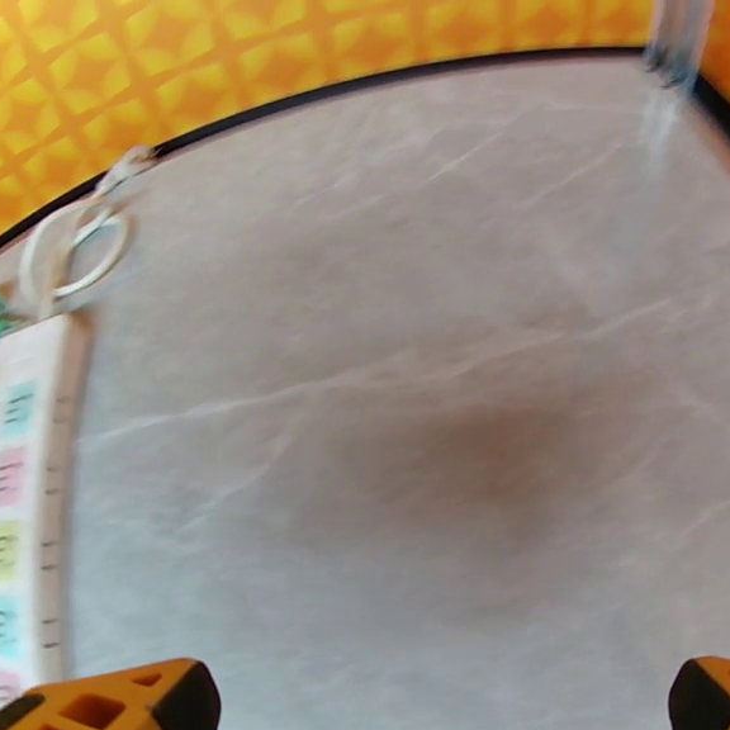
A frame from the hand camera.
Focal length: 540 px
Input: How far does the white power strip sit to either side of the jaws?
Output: Left by 236 mm
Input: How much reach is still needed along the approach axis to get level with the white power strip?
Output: 115 mm
